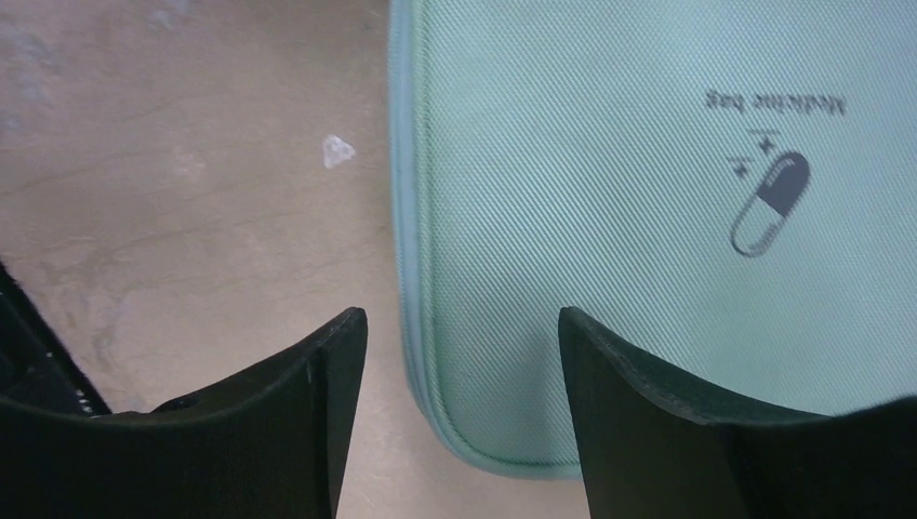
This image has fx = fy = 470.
(1) how far ahead of the gripper tips is the mint-green woven-fabric medicine kit along its axis
Tell me briefly.
Solution: Something like 2 inches.
(2) how much do we shift the wrist sideways to center the fingers on the pill icon
Tell me briefly.
Solution: Close to 4 inches to the right.
(3) What's the range from the camera to the pill icon? Tell me briefly.
Solution: I'd say 6 inches.
